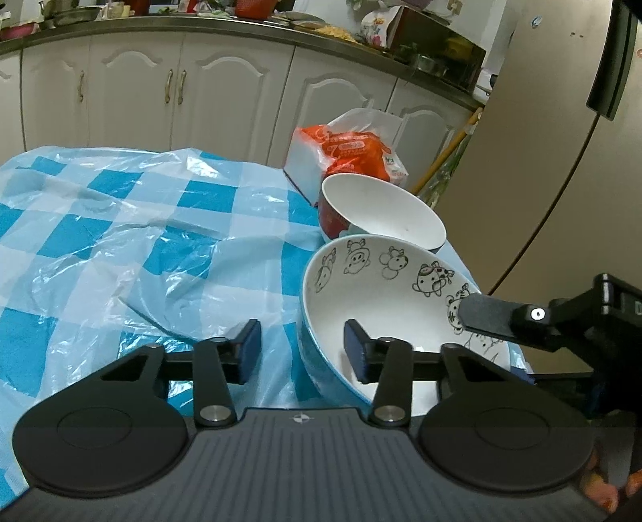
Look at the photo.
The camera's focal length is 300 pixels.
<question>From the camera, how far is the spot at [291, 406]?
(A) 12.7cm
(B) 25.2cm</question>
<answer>(A)</answer>
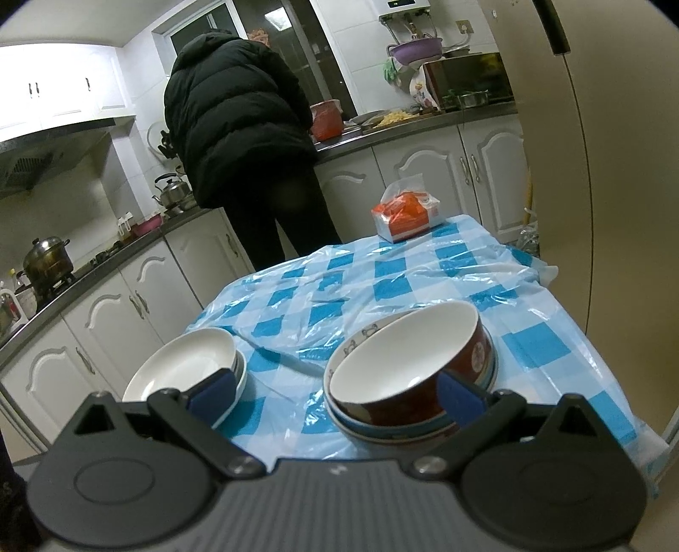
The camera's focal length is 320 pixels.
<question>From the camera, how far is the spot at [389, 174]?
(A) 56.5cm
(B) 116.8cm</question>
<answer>(B)</answer>
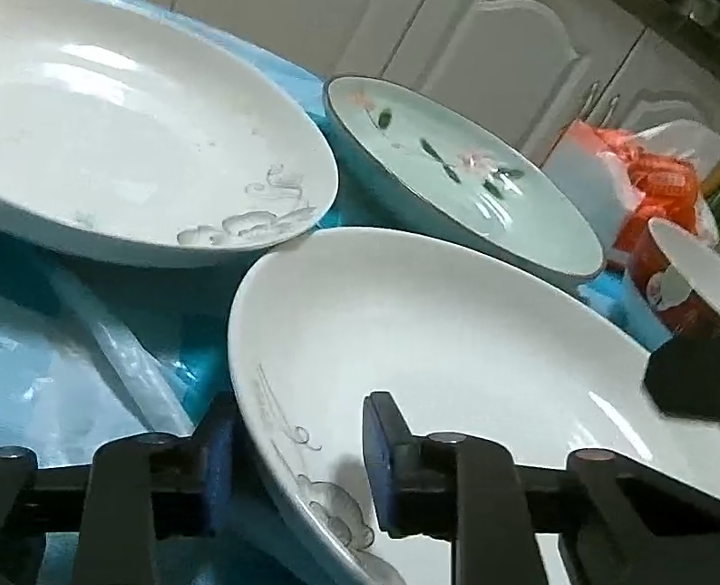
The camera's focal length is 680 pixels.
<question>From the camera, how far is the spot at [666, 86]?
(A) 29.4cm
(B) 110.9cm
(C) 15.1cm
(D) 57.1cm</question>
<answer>(B)</answer>
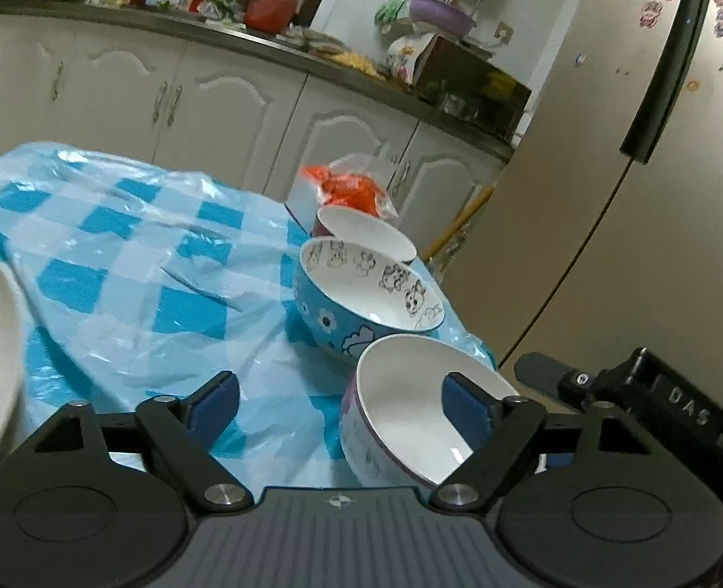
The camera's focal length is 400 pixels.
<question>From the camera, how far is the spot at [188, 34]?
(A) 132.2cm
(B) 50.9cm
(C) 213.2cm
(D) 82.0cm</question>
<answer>(D)</answer>
